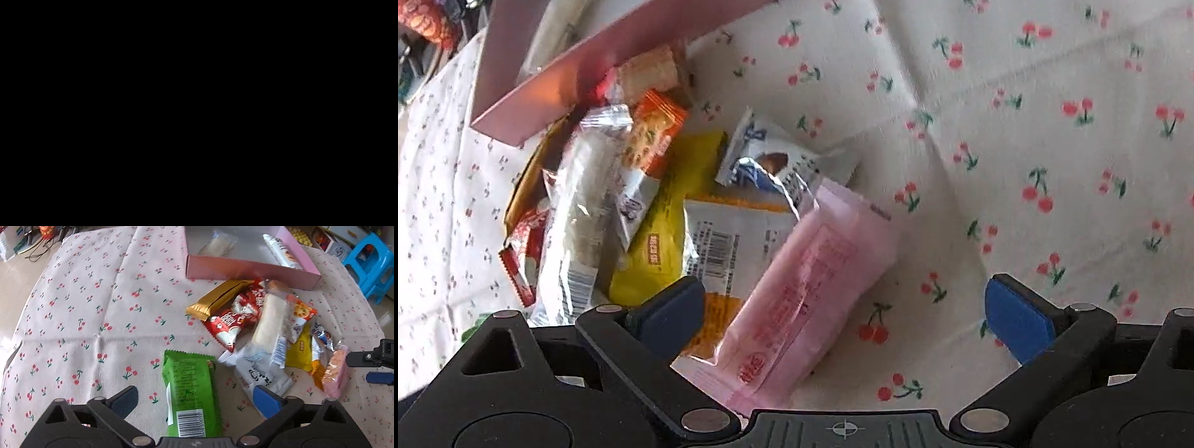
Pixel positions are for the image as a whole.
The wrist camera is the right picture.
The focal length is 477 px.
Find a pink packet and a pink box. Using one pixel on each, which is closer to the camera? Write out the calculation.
Pink packet: pixel (800, 295), depth ~ 17.2 cm
Pink box: pixel (643, 26), depth ~ 24.8 cm
Compare the depths: 17.2 < 24.8
Answer: pink packet
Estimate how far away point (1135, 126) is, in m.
0.179
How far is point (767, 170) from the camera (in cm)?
20.6
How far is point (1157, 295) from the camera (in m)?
0.155
